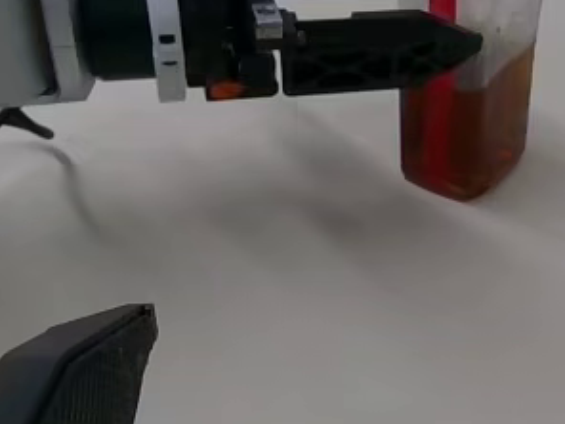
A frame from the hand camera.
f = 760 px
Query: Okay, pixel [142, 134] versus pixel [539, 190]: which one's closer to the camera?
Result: Pixel [539, 190].
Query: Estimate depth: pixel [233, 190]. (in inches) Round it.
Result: Approximately 14 in.
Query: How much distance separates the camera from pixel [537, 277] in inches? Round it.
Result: Approximately 11 in.
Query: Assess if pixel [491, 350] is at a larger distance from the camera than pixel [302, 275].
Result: Nope.
